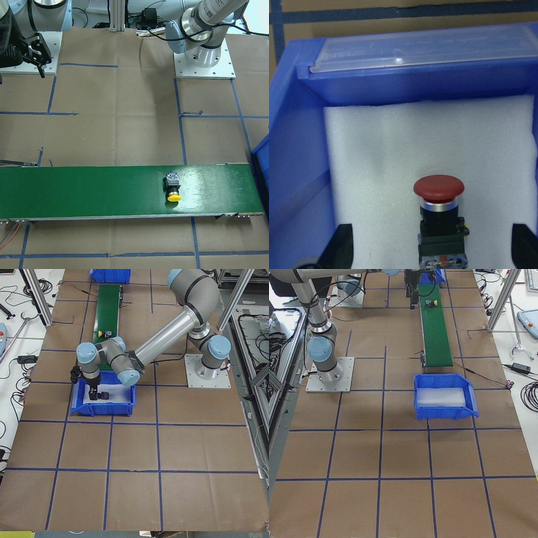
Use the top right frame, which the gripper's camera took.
The red-capped button @ [439, 216] is how far from the camera? Give it in centimetres.
19.0

need distance the red-capped button @ [439, 216] to the spot at [314, 190]
Give it in centimetres.
9.3

Compute the norm of the vector from the spot at [531, 197] to the spot at [502, 185]. Give it in centimetres.
2.7

Give me the range from the camera to the spot at [502, 185]. Give it in centimetres.
21.7

How much distance lies between the spot at [319, 154] and the spot at [470, 117], point to point? Give it in centimetres.
12.4

